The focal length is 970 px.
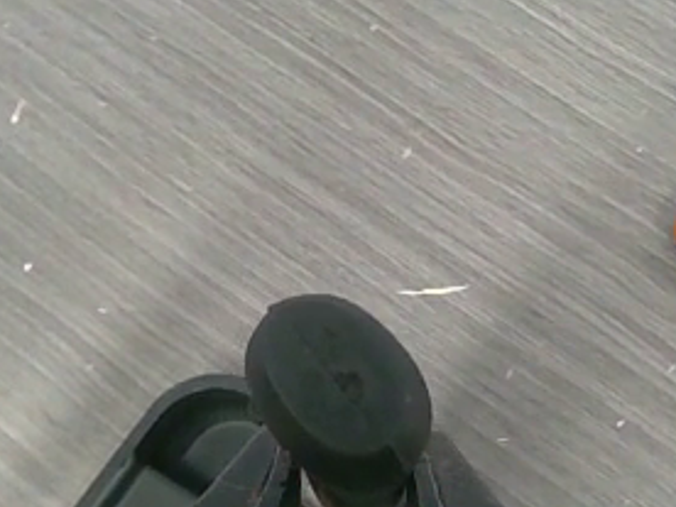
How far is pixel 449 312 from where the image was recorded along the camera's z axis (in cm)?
35.7

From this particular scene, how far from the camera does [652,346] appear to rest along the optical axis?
343 mm

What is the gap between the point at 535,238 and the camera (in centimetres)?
36.1

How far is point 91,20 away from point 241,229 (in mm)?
115

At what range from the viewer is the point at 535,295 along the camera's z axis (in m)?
0.355

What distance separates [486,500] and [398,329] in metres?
0.250

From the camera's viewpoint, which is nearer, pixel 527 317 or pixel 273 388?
pixel 273 388

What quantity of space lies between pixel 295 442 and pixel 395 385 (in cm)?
1.4

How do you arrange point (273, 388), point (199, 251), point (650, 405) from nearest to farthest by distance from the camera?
point (273, 388) < point (650, 405) < point (199, 251)

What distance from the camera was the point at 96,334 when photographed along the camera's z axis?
37.2 centimetres

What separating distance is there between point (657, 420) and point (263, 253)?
0.159 metres

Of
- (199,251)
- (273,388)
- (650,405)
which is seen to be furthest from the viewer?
(199,251)

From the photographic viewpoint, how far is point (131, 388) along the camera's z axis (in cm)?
36.4

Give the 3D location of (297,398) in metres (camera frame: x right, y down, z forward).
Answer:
(-0.005, 0.017, 0.114)

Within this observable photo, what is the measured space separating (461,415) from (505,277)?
54 mm

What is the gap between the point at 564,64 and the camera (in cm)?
38.0

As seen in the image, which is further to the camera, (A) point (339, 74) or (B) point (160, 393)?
(A) point (339, 74)

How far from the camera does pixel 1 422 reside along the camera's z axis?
1.204 feet

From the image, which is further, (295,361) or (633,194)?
(633,194)

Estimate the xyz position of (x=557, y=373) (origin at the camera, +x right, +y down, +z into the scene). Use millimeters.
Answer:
(80, 44, 345)

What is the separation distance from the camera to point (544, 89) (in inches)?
14.87

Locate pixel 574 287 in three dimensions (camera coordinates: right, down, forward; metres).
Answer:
(0.087, 0.013, 0.353)

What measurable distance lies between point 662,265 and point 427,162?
96mm
